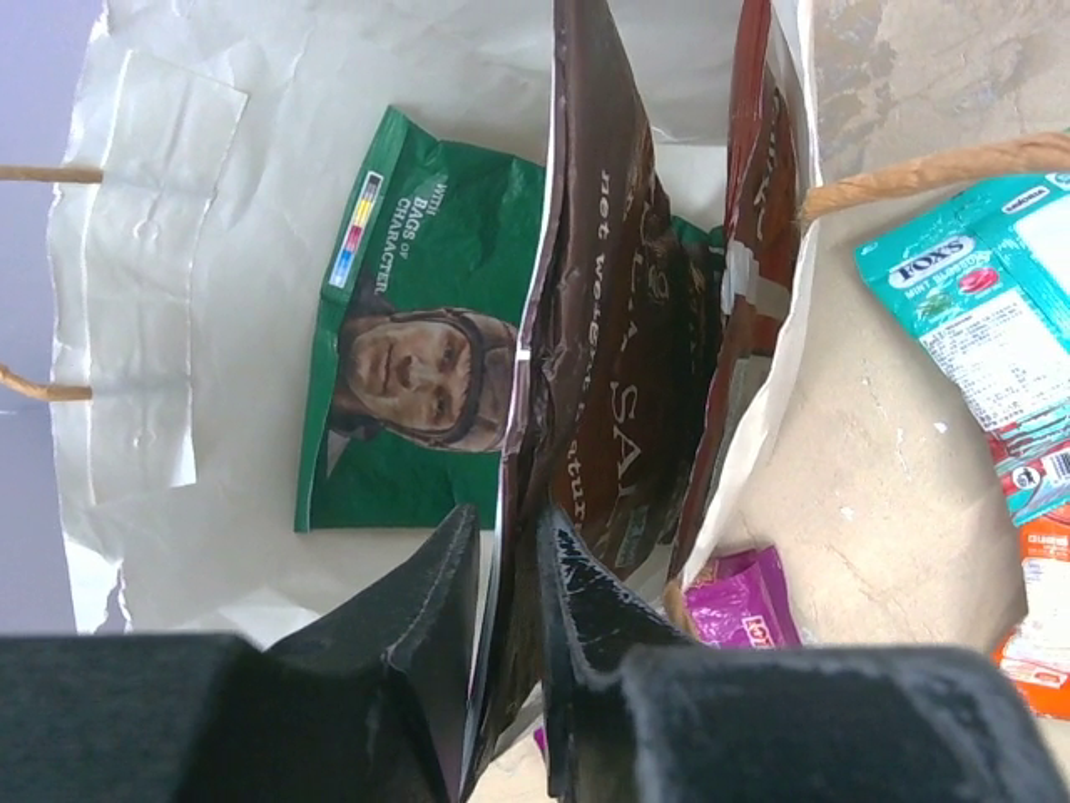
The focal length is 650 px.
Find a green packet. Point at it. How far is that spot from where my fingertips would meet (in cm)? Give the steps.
Where the fingertips would meet: at (507, 516), depth: about 14.8 cm
Green packet: at (428, 271), depth: about 33.5 cm
Ahead = object depth - fingertip depth = 33.5 - 14.8 = 18.7 cm
Right of the fingertips: about -5.1 cm
Down from the fingertips: about -9.4 cm
Distance = sqrt(ahead^2 + right^2 + down^2) = sqrt(18.7^2 + (-5.1)^2 + (-9.4)^2) = 21.5 cm
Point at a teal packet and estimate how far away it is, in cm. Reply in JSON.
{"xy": [972, 276], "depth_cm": 34.3}
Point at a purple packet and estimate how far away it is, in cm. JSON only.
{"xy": [738, 601], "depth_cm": 36.1}
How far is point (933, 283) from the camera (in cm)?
35.1
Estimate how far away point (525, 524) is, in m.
0.121
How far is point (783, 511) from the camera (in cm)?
40.2
